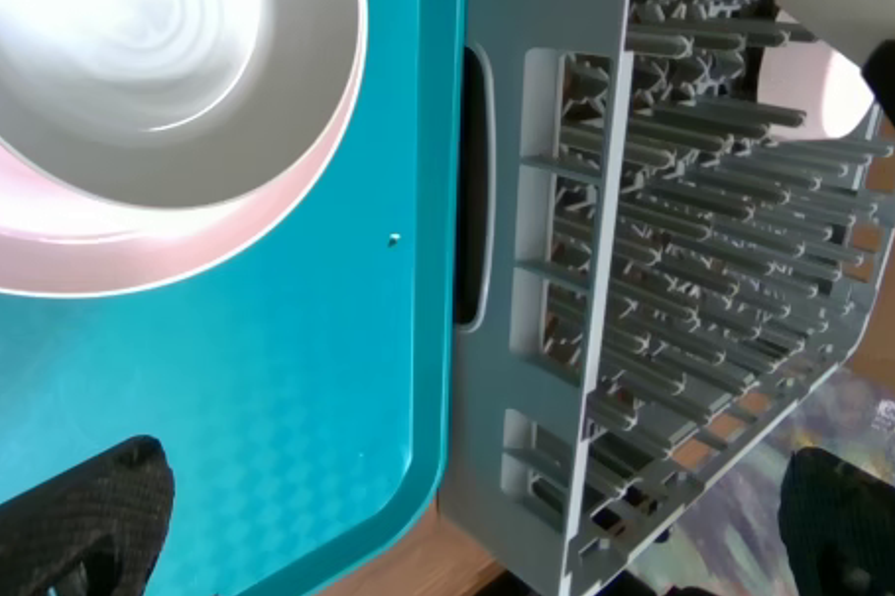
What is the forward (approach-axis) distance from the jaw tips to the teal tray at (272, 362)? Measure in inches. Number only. 6.8
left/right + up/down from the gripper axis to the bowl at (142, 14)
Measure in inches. left: 4.4, up: 1.9
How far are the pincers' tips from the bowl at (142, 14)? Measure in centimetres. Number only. 19.9
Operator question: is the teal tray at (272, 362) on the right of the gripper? No.
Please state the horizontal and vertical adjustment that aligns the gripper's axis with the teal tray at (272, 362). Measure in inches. left: 3.8, down: 4.3
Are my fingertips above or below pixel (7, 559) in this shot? Above.
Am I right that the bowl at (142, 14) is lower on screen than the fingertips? No.
